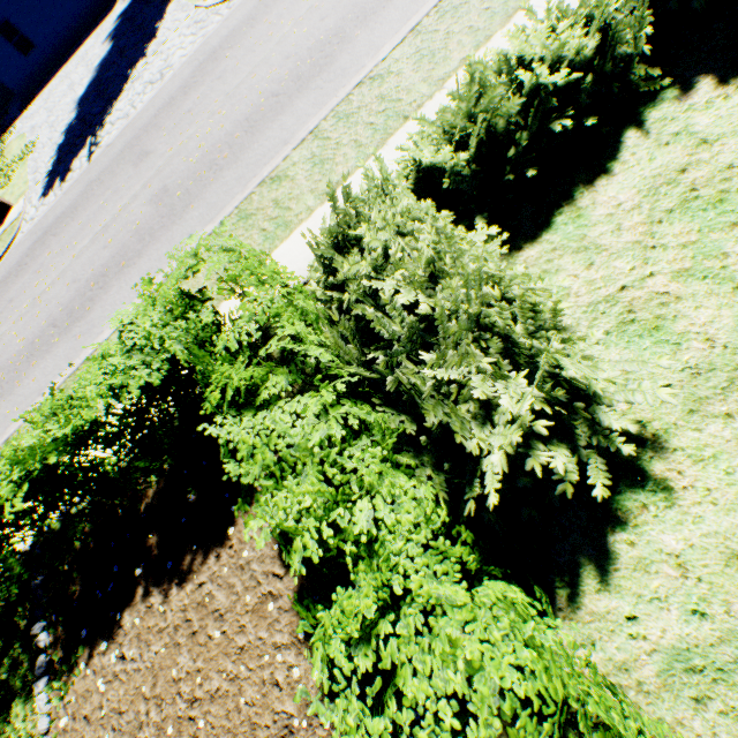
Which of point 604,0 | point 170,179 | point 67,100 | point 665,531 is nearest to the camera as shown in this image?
point 665,531

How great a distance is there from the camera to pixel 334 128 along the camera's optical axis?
700 centimetres

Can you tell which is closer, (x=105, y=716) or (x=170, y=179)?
(x=105, y=716)

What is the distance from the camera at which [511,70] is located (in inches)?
172

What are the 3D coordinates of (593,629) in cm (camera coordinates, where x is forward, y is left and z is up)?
(302, -184, -213)

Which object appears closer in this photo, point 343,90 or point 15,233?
point 343,90

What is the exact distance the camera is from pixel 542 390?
9.34 feet

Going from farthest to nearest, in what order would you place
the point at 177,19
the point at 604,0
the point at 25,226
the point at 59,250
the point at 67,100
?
the point at 67,100 > the point at 177,19 > the point at 25,226 > the point at 59,250 > the point at 604,0

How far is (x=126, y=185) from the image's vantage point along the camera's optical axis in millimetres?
10812

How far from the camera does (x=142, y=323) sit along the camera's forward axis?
4.34 metres

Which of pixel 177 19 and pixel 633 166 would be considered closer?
pixel 633 166

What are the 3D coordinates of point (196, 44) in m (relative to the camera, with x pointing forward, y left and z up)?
(12.45, 5.81, 10.95)

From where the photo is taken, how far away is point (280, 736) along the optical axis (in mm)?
3760

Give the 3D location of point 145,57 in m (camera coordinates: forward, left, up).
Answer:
(14.75, 8.92, 12.47)

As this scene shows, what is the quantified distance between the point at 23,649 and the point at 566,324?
9.02m

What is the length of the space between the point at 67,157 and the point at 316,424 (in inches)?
726

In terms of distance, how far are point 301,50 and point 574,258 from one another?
355 inches

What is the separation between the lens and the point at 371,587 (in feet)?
7.55

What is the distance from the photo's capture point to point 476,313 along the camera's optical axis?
10.5 ft

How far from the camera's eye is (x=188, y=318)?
432 cm

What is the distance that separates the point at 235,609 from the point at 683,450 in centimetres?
503

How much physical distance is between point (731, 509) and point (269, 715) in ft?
15.6

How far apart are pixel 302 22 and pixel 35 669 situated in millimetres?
14293
